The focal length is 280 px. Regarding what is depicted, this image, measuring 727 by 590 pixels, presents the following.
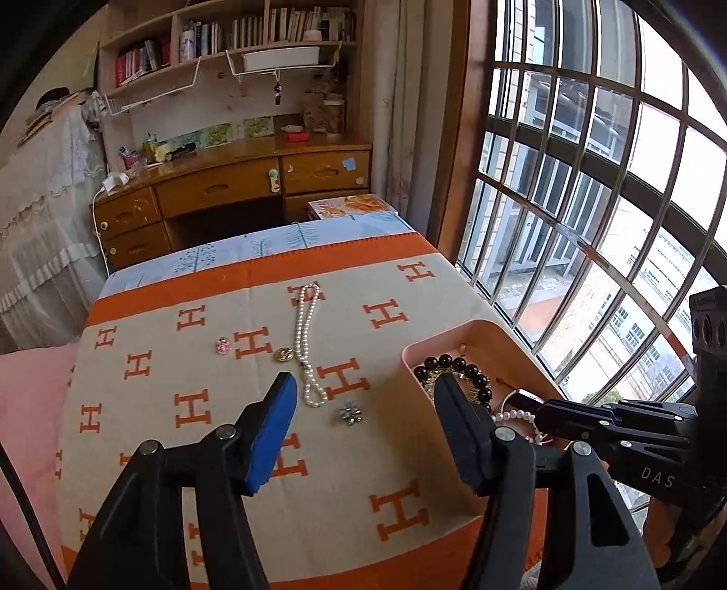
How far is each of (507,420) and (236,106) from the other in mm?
1584

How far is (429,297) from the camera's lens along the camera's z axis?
391mm

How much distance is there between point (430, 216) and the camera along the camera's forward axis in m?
0.954

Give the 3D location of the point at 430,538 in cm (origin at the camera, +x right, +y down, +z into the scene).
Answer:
(5.8, 19.5, 17.0)

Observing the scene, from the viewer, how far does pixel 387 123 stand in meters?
0.850

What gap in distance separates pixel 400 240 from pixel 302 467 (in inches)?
16.14

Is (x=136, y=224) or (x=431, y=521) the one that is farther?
(x=136, y=224)

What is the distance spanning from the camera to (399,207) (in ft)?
3.580

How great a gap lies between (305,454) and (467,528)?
165mm

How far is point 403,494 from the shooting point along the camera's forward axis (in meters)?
0.203

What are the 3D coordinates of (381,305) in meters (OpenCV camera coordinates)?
(0.027, -0.002, 0.376)

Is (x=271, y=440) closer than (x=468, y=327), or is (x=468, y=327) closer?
(x=271, y=440)

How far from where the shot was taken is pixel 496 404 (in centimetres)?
26.5

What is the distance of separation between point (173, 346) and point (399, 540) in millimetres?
342

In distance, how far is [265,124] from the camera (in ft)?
3.780

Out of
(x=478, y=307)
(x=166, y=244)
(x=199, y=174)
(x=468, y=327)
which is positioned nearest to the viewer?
(x=468, y=327)

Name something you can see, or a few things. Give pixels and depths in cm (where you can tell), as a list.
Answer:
- H-patterned blanket (191,363): 29.1 cm
- small pink charm (224,346): 30.7 cm
- flower brooch (350,414): 25.7 cm
- gold pendant (284,354): 30.6 cm
- long pearl necklace (302,335)

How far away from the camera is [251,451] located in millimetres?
67
